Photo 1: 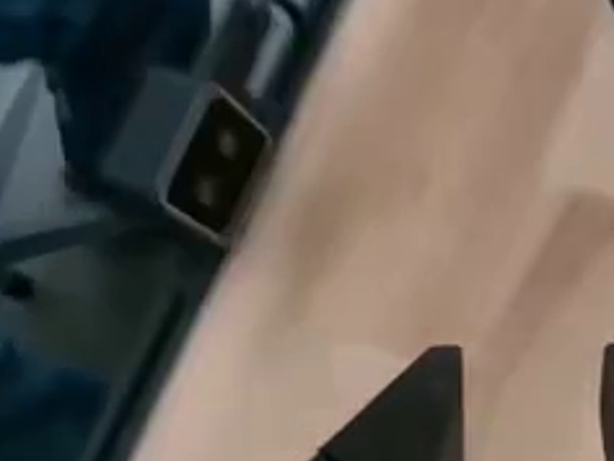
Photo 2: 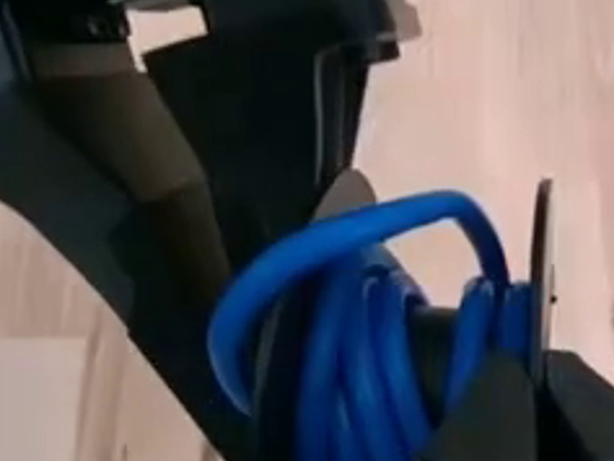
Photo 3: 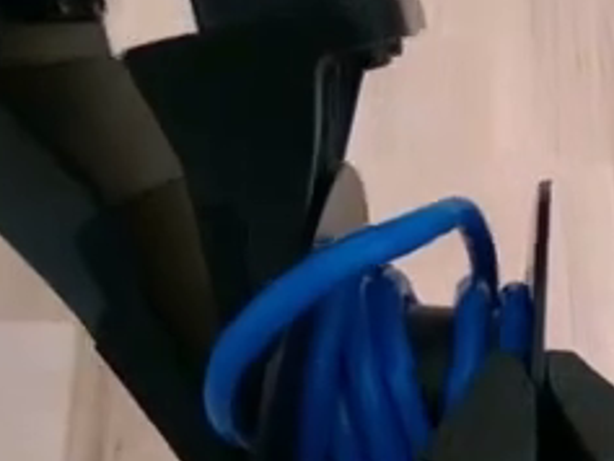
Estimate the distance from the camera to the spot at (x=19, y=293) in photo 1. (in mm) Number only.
1279
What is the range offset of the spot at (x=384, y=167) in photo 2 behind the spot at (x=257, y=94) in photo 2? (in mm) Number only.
187
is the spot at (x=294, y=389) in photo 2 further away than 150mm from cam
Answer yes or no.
No
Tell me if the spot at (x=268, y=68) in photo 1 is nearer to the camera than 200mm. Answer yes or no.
No
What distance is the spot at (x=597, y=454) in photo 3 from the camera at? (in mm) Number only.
71
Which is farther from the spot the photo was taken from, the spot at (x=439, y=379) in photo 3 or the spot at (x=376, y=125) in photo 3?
spot at (x=376, y=125) in photo 3
